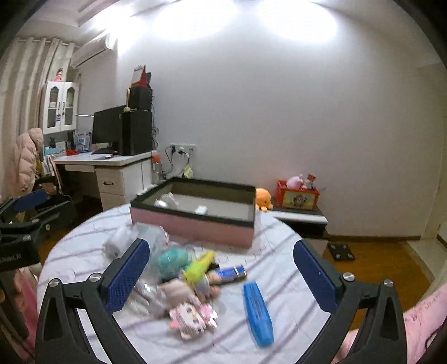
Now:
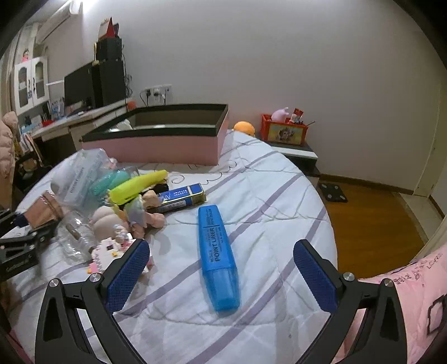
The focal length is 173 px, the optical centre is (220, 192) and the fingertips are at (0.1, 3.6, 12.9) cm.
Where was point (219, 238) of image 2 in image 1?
[260, 305]
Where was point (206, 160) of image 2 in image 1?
[243, 244]
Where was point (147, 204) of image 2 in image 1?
[211, 281]
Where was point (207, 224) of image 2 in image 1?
[252, 296]
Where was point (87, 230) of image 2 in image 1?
[158, 295]
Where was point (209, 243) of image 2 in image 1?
[254, 309]
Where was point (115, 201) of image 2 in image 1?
[190, 279]
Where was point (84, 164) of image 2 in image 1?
[144, 237]
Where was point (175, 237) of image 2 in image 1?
[229, 303]
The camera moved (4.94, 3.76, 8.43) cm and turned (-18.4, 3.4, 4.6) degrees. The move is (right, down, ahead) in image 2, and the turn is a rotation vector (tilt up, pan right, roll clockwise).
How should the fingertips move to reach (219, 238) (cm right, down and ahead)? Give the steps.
Match in image 1: (260, 305)
Lens distortion: too large to triangulate
Depth ≈ 13.6 cm
Right of the camera = (x − centre x) × depth ÷ focal length = (219 − 220) × 13.6 ÷ 173 = -0.1 cm
Down from the camera = (y − centre y) × depth ÷ focal length = (238 − 192) × 13.6 ÷ 173 = 3.6 cm
From the fingertips = (right, down, depth) − fingertips = (-0.1, 3.6, 13.6) − (0.1, 3.6, 12.9) = (-0.2, 0.0, 0.7) cm
Between the fingers? maybe
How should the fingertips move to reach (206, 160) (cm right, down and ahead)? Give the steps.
Match in image 1: (243, 244)
Lens distortion: small
With the camera's turn undone = (243, 244) rotated by (18.4, -3.4, -4.6) degrees = (234, 185)
Parallax in x = 234 − 206 = 28 px
Pixels from centre = 234 − 220 = 14 px
Depth = (focal length × move right − pixels from centre × move ahead) ÷ parallax = (173 × 4.94 − 14 × 8.43) ÷ 28 = (854.62 − 118.02) ÷ 28 = 736.6 ÷ 28 = 26.3 cm
Right of the camera = (x − centre x) × depth ÷ focal length = (206 − 220) × 26.3 ÷ 173 = -2.1 cm
Down from the camera = (y − centre y) × depth ÷ focal length = (160 − 192) × 26.3 ÷ 173 = -4.9 cm
From the fingertips = (right, down, depth) − fingertips = (-2.1, -4.9, 26.3) − (0.1, 3.6, 12.9) = (-2.2, -8.5, 13.4) cm
Between the fingers? no
